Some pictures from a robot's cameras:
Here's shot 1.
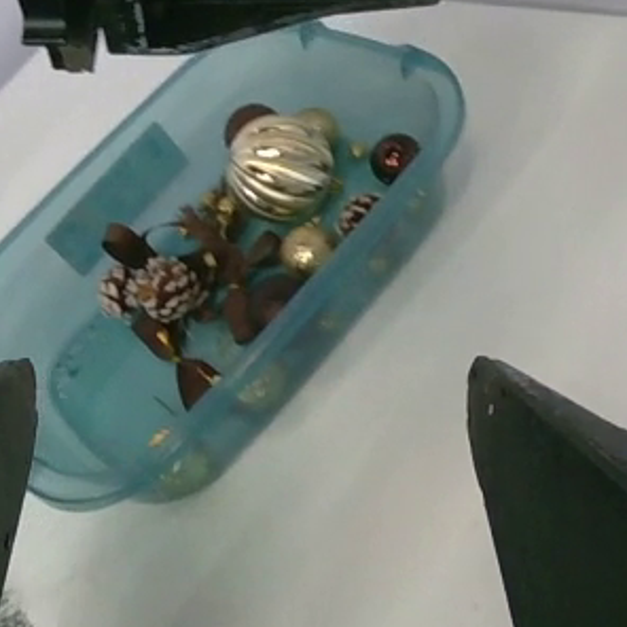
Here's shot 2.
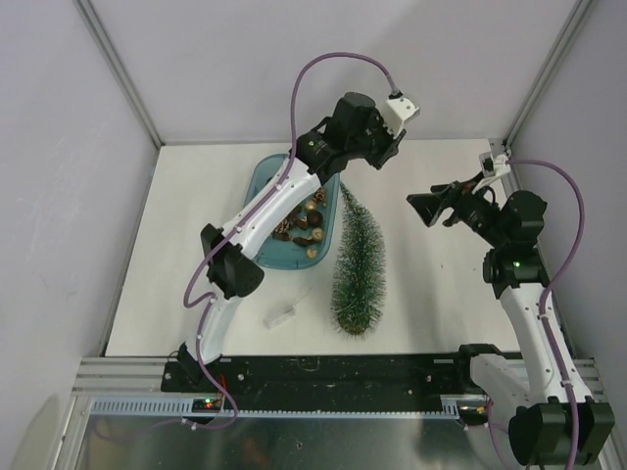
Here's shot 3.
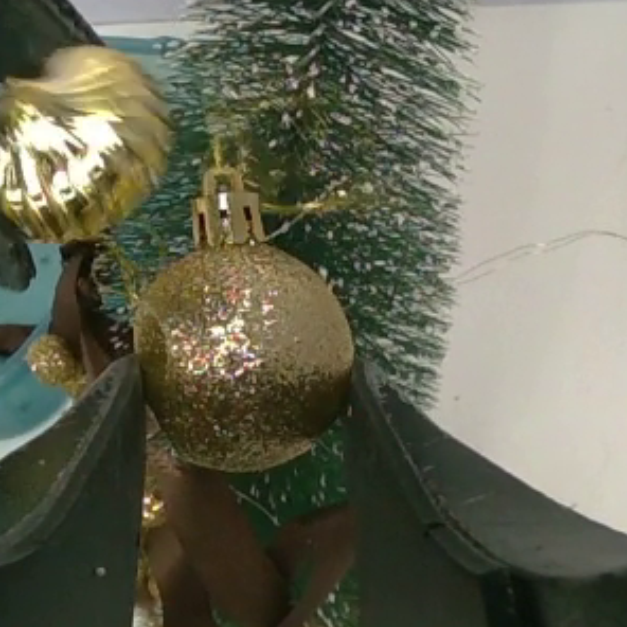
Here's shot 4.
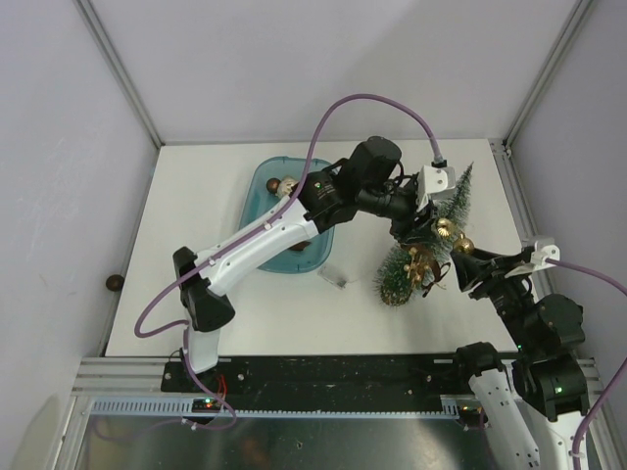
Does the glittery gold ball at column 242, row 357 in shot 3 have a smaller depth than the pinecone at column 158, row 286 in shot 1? Yes
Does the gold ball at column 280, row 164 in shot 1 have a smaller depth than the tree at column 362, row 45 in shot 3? No
